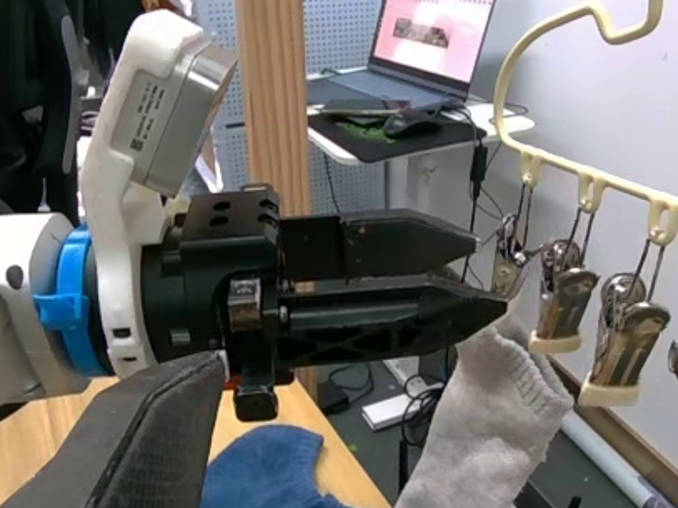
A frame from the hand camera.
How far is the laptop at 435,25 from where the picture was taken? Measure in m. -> 1.294 metres
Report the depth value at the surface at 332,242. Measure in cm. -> 23.7 centimetres
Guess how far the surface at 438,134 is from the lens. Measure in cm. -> 109.6 centimetres
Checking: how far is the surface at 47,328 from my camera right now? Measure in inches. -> 8.1 inches
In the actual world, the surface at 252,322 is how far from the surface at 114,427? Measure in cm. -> 11.7 centimetres
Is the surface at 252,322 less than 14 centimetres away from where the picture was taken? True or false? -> False
